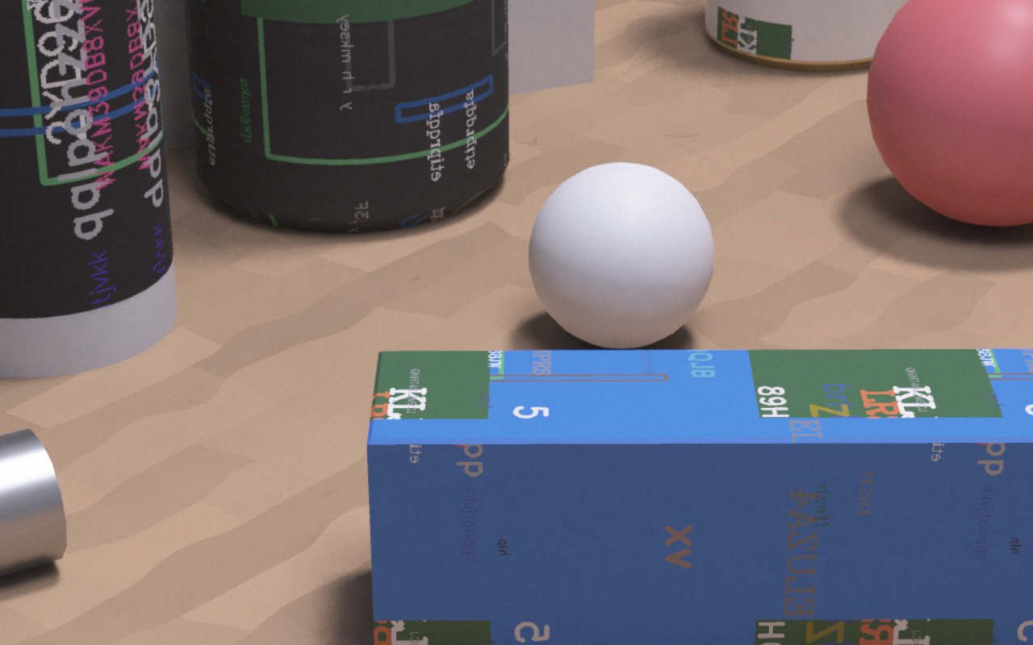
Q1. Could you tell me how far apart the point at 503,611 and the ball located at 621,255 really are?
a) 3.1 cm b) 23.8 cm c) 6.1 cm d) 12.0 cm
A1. d) 12.0 cm

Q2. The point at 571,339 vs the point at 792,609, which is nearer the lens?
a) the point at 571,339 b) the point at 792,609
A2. b) the point at 792,609

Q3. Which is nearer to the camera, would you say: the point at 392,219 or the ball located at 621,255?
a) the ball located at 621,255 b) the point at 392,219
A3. a) the ball located at 621,255

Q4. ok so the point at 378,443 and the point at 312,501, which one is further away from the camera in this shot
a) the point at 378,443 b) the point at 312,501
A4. b) the point at 312,501

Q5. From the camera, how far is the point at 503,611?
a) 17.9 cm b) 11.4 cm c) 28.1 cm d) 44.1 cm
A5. d) 44.1 cm

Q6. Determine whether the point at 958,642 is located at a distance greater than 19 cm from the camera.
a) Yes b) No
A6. a) Yes

